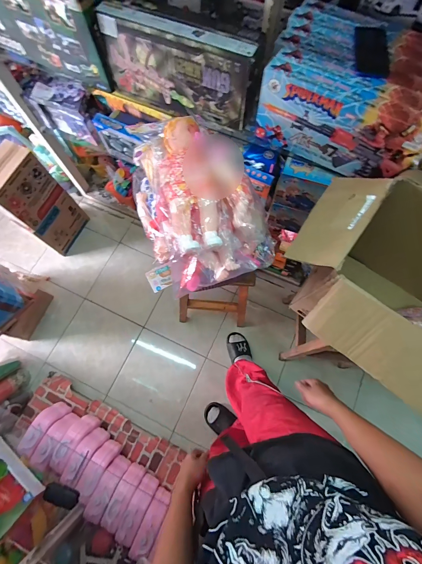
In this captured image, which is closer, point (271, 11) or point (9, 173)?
point (271, 11)

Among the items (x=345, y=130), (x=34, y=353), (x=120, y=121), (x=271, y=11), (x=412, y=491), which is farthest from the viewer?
(x=34, y=353)

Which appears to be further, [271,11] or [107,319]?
[107,319]

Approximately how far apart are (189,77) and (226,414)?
1.32 metres

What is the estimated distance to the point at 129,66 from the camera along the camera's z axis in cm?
75.6

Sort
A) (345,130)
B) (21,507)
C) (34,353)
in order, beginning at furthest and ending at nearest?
(34,353) → (21,507) → (345,130)

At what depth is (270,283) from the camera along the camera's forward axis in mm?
1527

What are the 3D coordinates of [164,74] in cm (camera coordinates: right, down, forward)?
(-13.0, -57.6, 74.3)

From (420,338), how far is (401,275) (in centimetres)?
44.3

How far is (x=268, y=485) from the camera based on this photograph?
37.5cm

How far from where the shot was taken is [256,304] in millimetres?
1509

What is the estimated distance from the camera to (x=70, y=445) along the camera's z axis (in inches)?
41.06

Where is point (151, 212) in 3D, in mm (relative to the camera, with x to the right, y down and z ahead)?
(-151, -176, 683)

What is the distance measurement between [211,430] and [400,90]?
55.91 inches

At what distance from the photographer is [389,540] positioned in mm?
241

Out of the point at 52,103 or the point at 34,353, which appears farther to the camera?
the point at 34,353

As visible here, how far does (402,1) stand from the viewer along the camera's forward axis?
0.69m

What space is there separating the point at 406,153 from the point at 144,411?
1442mm

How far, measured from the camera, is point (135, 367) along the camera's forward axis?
1441 mm

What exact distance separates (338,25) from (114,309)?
4.891 ft

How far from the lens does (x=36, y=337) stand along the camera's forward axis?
1438mm

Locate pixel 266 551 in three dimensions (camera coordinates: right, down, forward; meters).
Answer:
(0.063, 0.306, 0.305)

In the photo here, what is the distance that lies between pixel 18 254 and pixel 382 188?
1.87 meters
